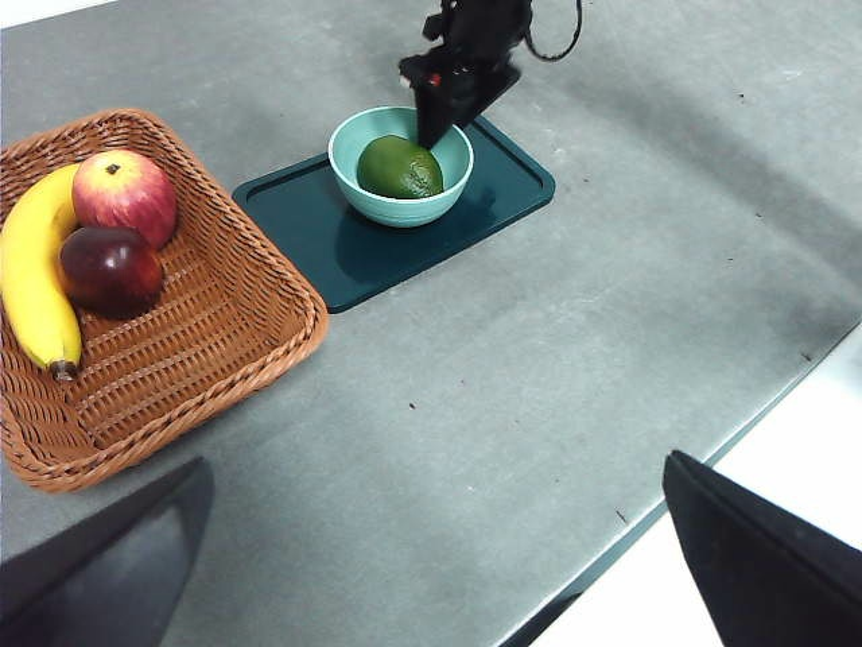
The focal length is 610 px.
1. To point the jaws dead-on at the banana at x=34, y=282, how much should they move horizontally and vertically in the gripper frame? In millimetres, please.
Left: 273 millimetres, then down: 47 millimetres
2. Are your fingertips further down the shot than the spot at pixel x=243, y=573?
No
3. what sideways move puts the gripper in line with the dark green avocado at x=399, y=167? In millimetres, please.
Left: 35 millimetres
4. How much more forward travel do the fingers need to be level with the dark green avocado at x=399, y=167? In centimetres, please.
Around 41.0 centimetres
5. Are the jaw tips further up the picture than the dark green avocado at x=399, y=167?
No
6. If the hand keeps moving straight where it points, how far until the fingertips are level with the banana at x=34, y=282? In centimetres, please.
Around 29.0 centimetres
